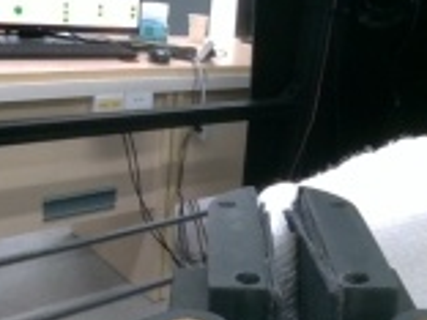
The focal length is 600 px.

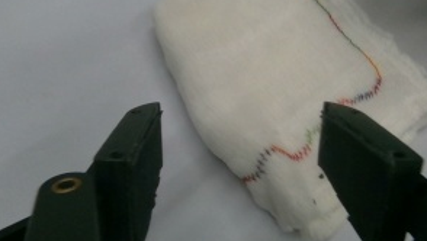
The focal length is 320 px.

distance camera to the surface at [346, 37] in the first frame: 1.47 m
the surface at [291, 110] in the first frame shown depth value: 1.46 m
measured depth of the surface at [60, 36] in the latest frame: 0.17 m
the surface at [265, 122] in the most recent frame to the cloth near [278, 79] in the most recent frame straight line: 0.03 m
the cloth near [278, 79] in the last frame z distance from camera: 0.16 m
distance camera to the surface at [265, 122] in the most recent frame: 0.15 m
